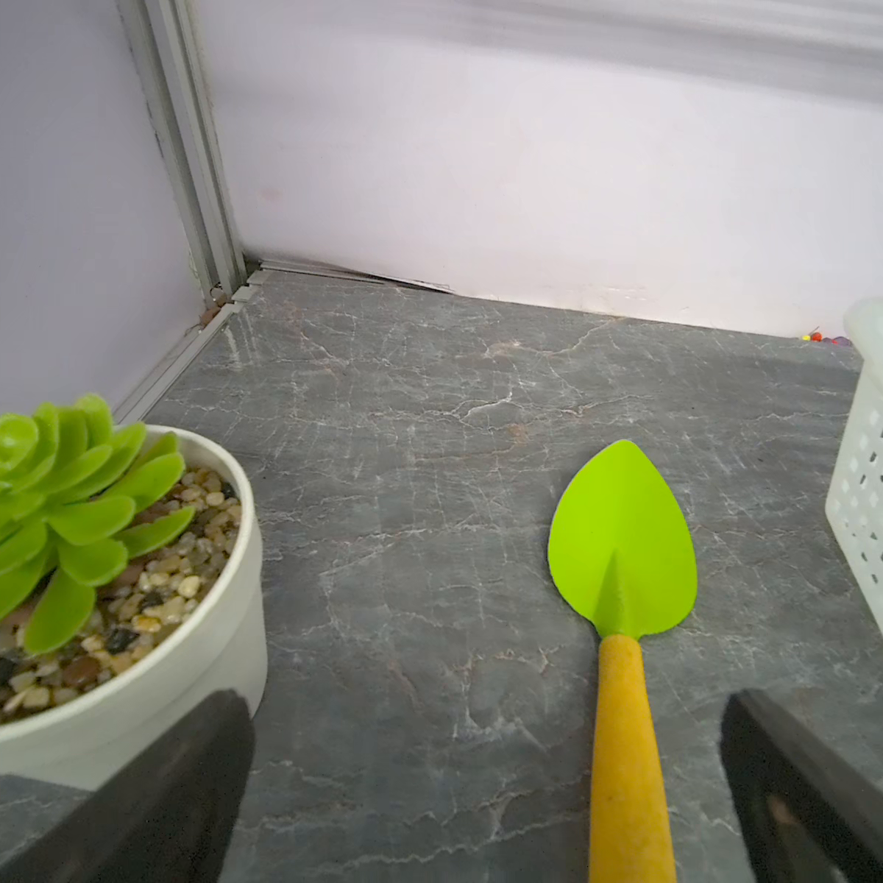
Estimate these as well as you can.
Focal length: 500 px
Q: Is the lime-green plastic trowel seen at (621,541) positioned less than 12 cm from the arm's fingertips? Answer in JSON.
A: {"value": false}
